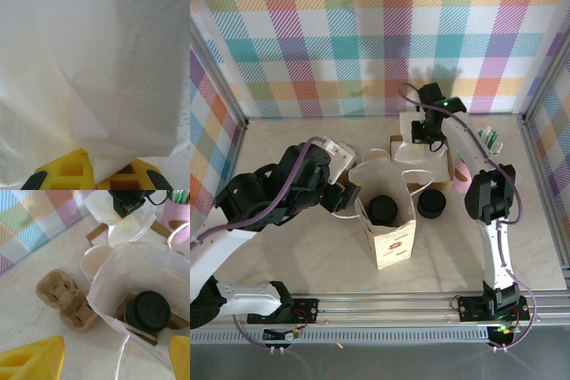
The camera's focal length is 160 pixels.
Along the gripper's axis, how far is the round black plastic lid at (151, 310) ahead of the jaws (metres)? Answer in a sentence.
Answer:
Counting only the direction the gripper points, the round black plastic lid at (151, 310) is ahead of the jaw tips by 0.193 m.
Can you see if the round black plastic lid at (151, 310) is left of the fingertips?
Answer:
No
